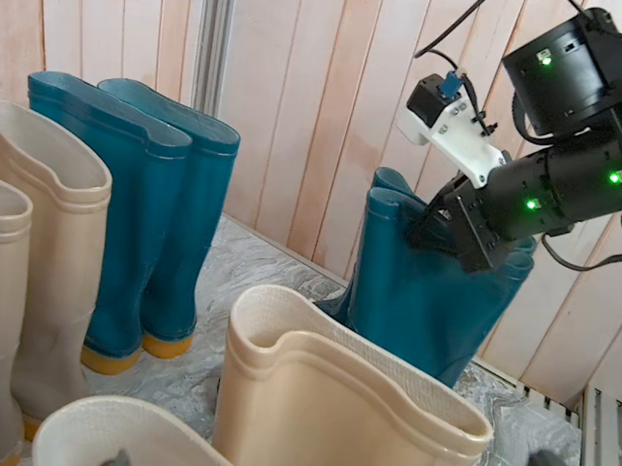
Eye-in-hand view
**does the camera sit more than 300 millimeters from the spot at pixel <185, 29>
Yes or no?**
Yes.

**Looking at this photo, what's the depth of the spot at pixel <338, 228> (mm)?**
832 millimeters.

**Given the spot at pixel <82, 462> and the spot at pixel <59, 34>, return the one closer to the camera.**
The spot at pixel <82, 462>.

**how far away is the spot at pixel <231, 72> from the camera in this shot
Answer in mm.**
818 millimeters.

